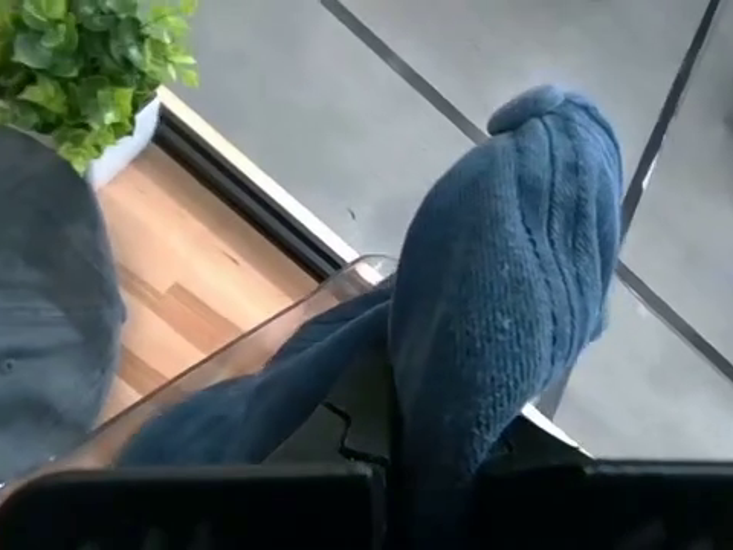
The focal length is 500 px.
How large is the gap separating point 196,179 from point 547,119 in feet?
1.067

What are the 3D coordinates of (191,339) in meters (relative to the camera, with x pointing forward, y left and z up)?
(0.332, 0.118, -0.044)

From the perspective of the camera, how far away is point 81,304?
0.298 meters

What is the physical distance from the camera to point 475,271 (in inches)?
3.16

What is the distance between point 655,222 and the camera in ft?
7.013

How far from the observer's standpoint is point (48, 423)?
0.268 metres

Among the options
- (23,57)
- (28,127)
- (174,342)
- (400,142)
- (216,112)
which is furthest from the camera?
(400,142)

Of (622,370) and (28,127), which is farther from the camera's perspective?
(622,370)

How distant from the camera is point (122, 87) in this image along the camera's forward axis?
0.795 feet

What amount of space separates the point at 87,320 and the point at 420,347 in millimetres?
281

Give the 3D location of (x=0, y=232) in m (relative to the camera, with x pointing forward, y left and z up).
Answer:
(0.278, 0.211, 0.024)

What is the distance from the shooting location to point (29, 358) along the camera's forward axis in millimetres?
279

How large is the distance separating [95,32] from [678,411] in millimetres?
2095

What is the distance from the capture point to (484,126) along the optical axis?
187.9 cm

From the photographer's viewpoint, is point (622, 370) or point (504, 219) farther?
point (622, 370)

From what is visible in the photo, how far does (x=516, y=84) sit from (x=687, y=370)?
4.288ft

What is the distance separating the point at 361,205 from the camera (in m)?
1.494

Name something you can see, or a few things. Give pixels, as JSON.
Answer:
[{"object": "bin", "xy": [255, 344]}]
